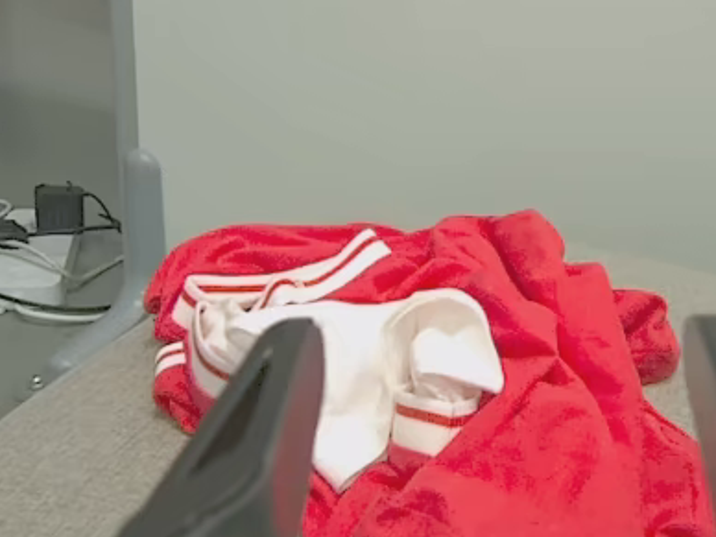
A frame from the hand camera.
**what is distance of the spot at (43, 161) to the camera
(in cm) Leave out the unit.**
165.6

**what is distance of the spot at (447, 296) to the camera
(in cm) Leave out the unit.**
29.6

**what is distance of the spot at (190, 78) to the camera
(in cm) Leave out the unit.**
91.7

